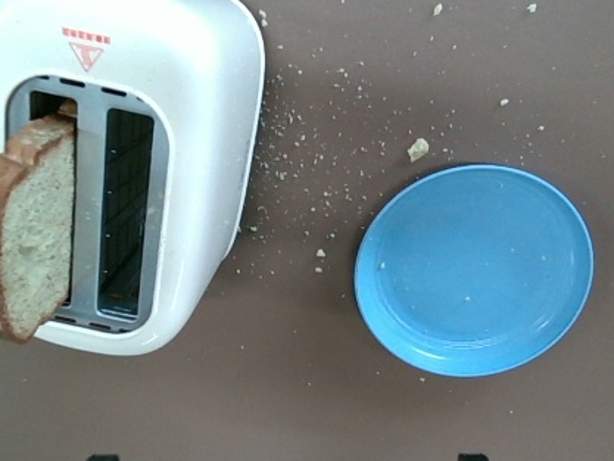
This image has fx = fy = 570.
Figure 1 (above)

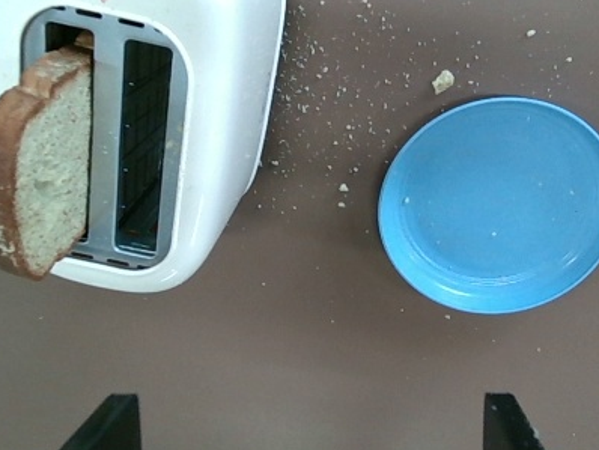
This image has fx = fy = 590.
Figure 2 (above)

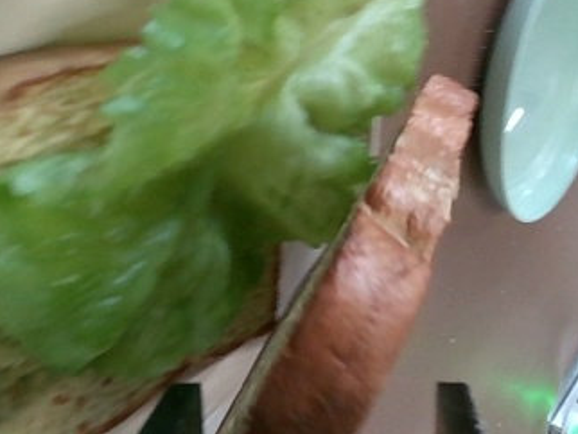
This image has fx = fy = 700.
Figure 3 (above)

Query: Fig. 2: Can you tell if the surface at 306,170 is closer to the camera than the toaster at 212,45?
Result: nope
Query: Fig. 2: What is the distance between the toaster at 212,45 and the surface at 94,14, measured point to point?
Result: 6 centimetres
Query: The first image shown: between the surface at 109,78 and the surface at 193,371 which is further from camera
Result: the surface at 193,371
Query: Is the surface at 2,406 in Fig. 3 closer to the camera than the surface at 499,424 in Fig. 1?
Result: yep
